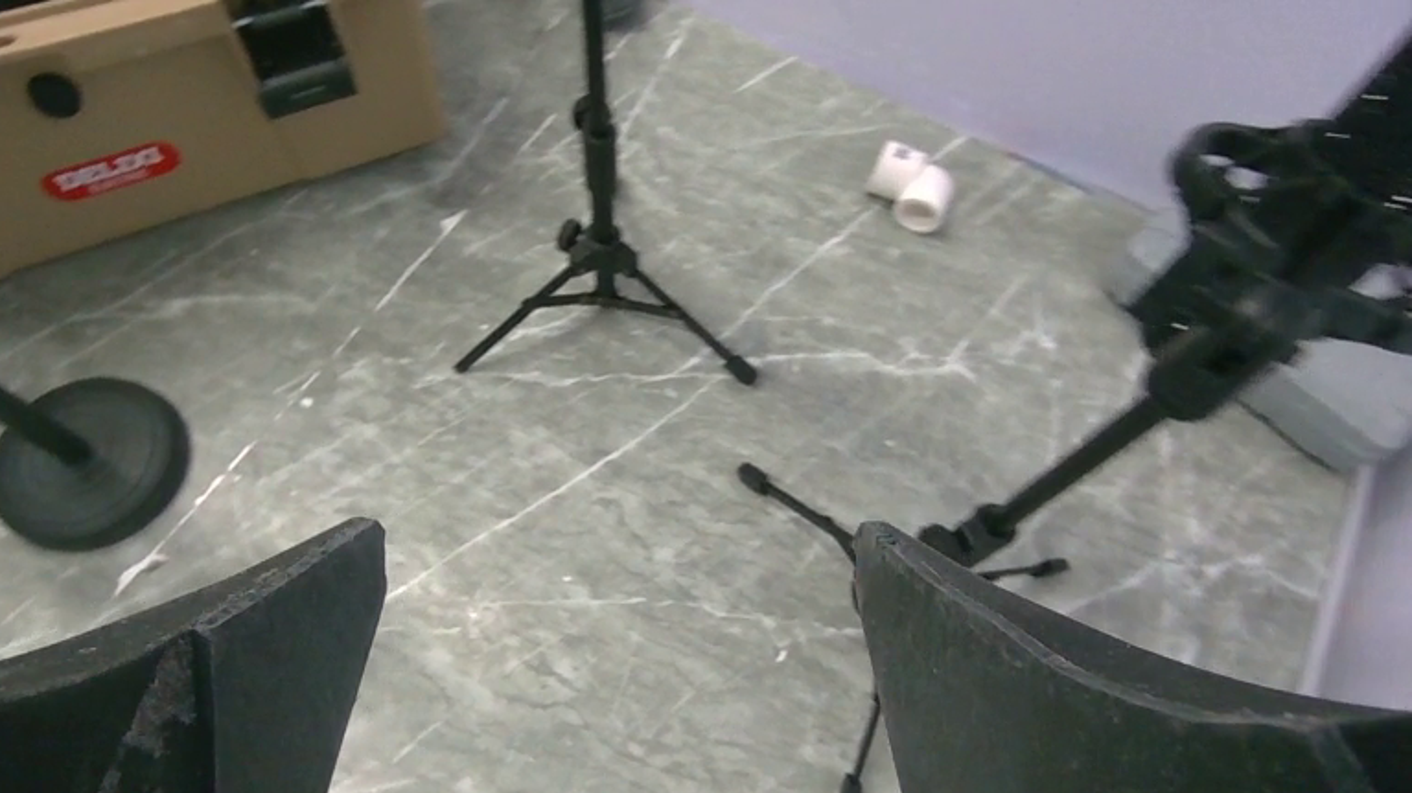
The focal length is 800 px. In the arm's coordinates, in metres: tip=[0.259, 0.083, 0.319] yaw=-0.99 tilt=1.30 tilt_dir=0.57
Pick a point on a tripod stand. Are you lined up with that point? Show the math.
Tripod stand: at (601, 258)
Going straight down, the gripper lands at: (622, 714)
Offset right in the picture ≈ -0.017 m
Offset up in the picture ≈ 0.250 m
Picture right, in the arm's axes = (cos(yaw), sin(yaw)) = (cos(-0.99), sin(-0.99)) = (0.549, -0.836)
Picture up, in the arm's axes = (-sin(yaw), cos(yaw)) = (0.836, 0.549)
Move = offset right * picture right + offset up * picture up = -0.017 * (0.549, -0.836) + 0.250 * (0.836, 0.549) = (0.200, 0.151) m
New position = tip + move = (0.259, 0.083) + (0.200, 0.151) = (0.459, 0.234) m
Distance to move = sqrt(0.200^2 + 0.151^2) = 0.251 m
Lined up (within 0.02 m)? 0.251 >= 0.02, so no
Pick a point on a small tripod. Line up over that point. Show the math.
Small tripod: at (1273, 252)
Going straight down, the gripper lands at: (622, 714)
Offset right in the picture ≈ 0.168 m
Offset up in the picture ≈ 0.085 m
Picture right, in the arm's axes = (cos(yaw), sin(yaw)) = (cos(-0.99), sin(-0.99)) = (0.549, -0.836)
Picture up, in the arm's axes = (-sin(yaw), cos(yaw)) = (0.836, 0.549)
Move = offset right * picture right + offset up * picture up = 0.168 * (0.549, -0.836) + 0.085 * (0.836, 0.549) = (0.163, -0.094) m
New position = tip + move = (0.259, 0.083) + (0.163, -0.094) = (0.422, -0.011) m
Distance to move = sqrt(0.163^2 + (-0.094)^2) = 0.188 m
Already lined up (within 0.02 m)? 0.188 >= 0.02, so no
